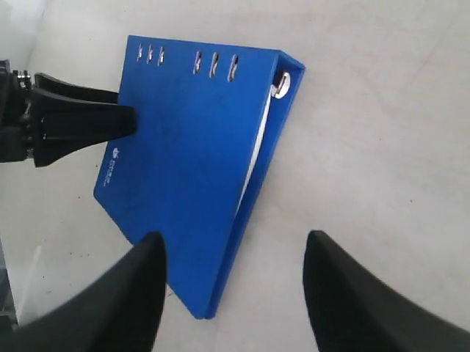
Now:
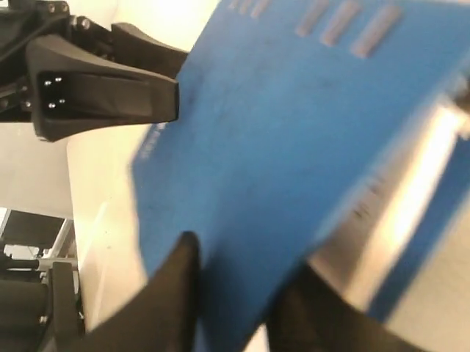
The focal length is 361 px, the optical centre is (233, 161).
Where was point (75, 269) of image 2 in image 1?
[14, 322]
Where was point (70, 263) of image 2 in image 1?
[8, 316]
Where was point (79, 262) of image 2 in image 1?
[17, 312]
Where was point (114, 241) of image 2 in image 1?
[53, 284]
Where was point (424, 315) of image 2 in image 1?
hidden
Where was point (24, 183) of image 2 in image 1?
out of view
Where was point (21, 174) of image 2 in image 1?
out of view
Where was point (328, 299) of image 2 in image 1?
on the gripper
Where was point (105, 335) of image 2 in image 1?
on the gripper
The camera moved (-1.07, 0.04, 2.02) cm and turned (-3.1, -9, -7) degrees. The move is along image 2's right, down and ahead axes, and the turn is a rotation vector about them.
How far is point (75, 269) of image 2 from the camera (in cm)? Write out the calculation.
Same point in image 1: (14, 322)
Lens distortion: small
With the camera's turn undone = (14, 322) rotated by (3.1, 9, 7) degrees = (74, 266)
Disparity in y = 266 - 269 = -3 px, too small to triangulate
Estimated depth: about 46.2 cm
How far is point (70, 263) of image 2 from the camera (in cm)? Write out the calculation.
Same point in image 1: (8, 316)
Lens distortion: small
With the camera's turn undone = (8, 316) rotated by (3.1, 9, 7) degrees = (70, 260)
Disparity in y = 260 - 263 = -3 px, too small to triangulate
Estimated depth: about 46.4 cm
